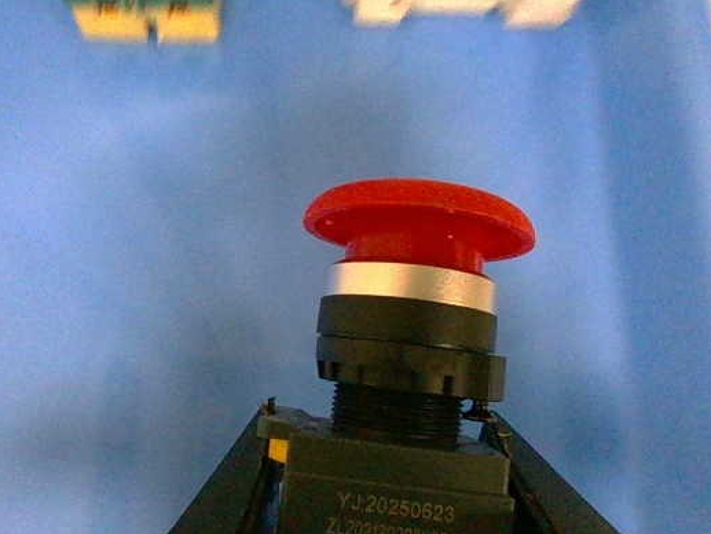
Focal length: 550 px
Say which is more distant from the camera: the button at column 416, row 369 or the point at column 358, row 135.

point at column 358, row 135

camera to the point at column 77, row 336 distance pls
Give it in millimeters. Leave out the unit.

148

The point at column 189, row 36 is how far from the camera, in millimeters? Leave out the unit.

182

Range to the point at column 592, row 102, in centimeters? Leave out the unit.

18.8

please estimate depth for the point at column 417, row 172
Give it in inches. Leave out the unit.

7.0

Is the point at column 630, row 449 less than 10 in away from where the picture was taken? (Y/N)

Y

